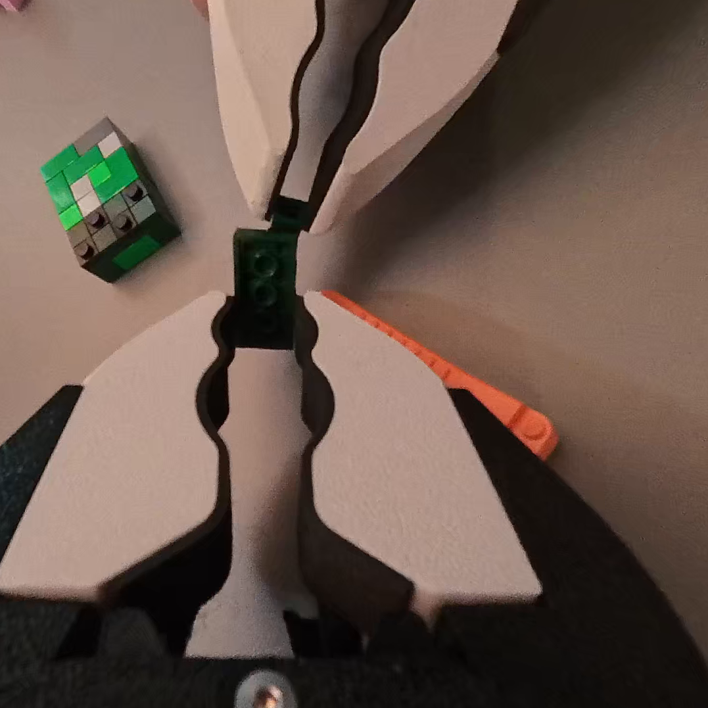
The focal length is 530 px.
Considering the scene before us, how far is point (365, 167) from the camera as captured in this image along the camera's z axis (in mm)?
122

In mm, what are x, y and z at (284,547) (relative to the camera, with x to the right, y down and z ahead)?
(-21, 54, 148)

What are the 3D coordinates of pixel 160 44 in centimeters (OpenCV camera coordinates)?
(-7.8, -12.4, 19.6)

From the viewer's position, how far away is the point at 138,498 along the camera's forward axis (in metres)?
0.071

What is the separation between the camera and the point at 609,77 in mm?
162

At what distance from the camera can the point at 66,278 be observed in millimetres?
181

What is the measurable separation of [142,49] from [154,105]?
0.097ft

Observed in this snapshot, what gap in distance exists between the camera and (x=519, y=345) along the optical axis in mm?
150

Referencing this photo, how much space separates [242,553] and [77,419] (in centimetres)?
8.4

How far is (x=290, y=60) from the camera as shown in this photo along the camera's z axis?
0.111m

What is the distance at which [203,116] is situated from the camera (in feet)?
0.608

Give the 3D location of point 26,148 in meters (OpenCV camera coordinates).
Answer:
(-0.138, -0.086, 0.198)

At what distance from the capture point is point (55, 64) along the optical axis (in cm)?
20.5

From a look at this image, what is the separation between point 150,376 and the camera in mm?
92
